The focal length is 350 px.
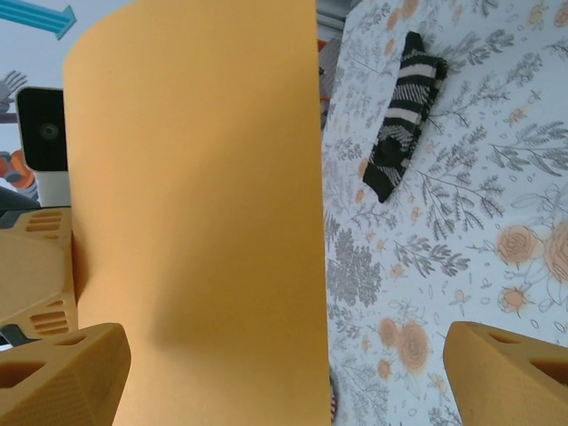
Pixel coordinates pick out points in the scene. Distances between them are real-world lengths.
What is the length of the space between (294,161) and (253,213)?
0.61 inches

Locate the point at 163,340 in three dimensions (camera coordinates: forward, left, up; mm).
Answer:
(89, 31, -33)

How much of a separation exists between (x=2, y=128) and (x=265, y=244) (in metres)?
0.691

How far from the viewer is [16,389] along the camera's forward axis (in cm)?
6.1

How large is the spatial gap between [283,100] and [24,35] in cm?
71.0

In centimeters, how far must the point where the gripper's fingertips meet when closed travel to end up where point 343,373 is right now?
40.4

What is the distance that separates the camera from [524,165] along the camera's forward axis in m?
0.249

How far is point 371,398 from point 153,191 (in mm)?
387

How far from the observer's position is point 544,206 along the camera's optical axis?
230 millimetres

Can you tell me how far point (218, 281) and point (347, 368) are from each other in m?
0.412

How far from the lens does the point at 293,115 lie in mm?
80

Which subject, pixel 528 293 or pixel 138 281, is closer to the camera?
pixel 138 281

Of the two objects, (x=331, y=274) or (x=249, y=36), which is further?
(x=331, y=274)

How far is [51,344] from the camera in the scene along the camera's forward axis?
0.254ft

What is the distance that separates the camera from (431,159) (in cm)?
34.9

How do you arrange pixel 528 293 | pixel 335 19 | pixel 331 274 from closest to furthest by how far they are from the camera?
pixel 528 293
pixel 331 274
pixel 335 19

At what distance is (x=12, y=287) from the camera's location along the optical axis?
0.111 m

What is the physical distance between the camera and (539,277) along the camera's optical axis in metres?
0.226

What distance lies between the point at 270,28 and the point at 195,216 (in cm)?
4.7

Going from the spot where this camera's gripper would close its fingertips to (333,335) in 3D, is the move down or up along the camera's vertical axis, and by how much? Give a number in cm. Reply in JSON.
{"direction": "down", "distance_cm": 14.1}

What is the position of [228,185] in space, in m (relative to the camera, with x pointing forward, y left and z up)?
(0.083, 0.013, 0.006)

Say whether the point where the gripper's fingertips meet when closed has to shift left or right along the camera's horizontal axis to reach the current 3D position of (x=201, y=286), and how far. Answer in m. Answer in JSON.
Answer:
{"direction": "left", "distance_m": 0.021}

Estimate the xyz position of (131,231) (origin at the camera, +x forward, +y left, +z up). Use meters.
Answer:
(0.088, 0.039, -0.005)

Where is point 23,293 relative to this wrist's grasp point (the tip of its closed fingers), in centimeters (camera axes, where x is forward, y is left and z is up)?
(1.6, 8.3, 0.8)

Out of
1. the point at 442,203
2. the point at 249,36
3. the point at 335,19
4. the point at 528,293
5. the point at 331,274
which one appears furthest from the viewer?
the point at 335,19

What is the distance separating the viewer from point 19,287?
11.0cm

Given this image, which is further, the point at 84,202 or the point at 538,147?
the point at 538,147
